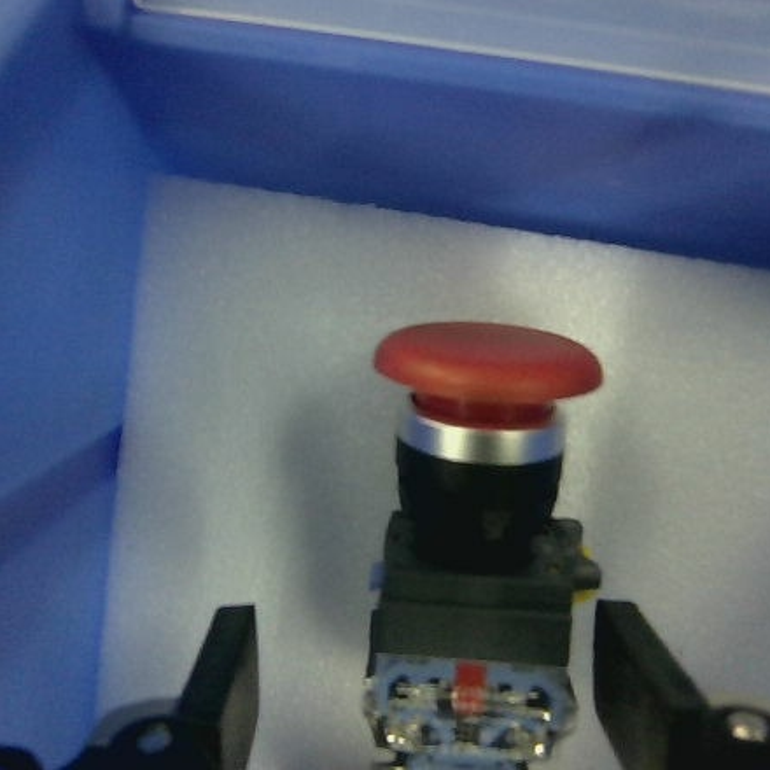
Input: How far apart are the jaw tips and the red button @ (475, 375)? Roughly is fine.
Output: Approx. 7cm.
